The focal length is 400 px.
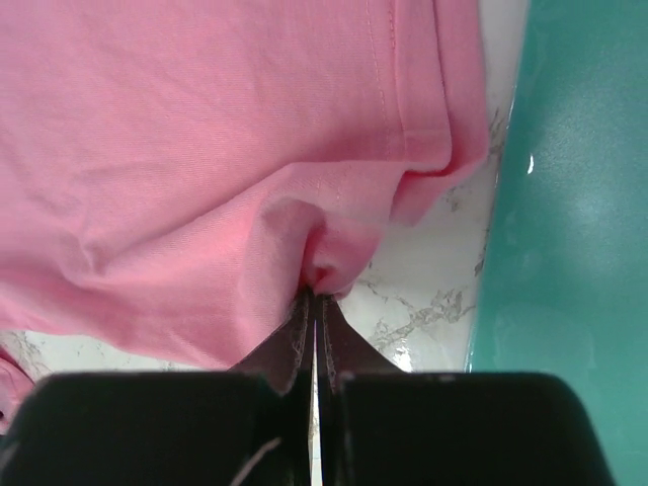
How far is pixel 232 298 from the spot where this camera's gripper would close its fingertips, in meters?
0.050

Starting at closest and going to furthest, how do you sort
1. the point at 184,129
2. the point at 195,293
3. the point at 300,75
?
the point at 300,75 → the point at 184,129 → the point at 195,293

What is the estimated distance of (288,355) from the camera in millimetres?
85

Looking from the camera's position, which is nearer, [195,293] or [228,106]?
[228,106]

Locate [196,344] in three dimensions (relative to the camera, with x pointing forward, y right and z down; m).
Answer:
(0.202, -0.064, 0.052)

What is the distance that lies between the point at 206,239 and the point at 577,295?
138mm

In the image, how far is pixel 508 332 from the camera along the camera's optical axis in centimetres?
14.0

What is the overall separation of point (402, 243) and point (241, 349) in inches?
3.94

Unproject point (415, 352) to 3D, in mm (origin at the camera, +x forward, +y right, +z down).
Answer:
(160, 38, 44)

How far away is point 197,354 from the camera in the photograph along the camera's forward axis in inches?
8.04

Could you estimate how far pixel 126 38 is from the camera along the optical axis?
147mm

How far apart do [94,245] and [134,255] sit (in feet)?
0.092

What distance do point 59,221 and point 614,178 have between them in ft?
0.789

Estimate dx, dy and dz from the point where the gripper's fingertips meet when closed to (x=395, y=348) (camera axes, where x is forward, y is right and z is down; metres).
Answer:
(0.014, 0.032, 0.023)

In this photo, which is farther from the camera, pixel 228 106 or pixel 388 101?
pixel 228 106

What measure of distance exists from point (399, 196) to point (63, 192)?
0.559ft

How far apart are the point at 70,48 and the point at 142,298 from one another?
4.65 inches

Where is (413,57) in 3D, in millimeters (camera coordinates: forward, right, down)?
(112, 26, -53)

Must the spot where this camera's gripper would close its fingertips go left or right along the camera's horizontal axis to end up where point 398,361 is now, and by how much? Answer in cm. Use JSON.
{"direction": "right", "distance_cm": 3.4}

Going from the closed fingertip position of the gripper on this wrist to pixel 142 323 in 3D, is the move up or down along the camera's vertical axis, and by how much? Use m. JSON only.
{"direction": "down", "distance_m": 0.022}

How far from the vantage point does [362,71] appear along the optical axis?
0.393 feet

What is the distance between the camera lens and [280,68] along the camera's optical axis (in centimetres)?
12.9

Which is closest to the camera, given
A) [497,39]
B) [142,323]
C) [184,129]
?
[497,39]

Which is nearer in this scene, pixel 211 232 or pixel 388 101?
pixel 388 101

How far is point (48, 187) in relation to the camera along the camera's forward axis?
199 mm

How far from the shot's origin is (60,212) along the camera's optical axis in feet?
0.667

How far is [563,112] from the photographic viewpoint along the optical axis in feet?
0.344
